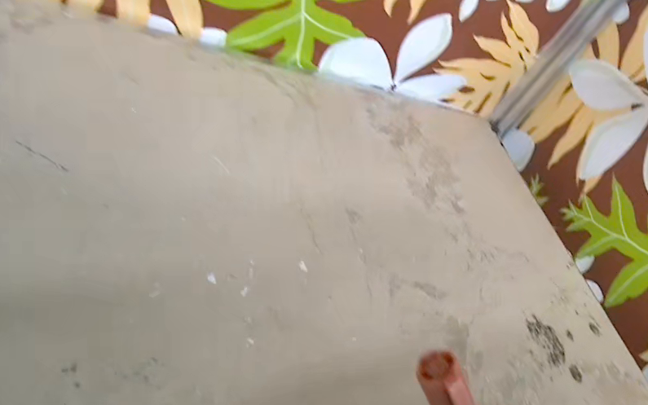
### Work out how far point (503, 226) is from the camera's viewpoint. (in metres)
0.629 m

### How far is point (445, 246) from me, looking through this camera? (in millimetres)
544 mm

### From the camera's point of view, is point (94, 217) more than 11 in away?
yes

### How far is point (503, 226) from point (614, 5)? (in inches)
13.9 in

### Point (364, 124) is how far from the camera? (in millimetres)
611 mm

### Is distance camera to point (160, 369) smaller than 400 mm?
yes

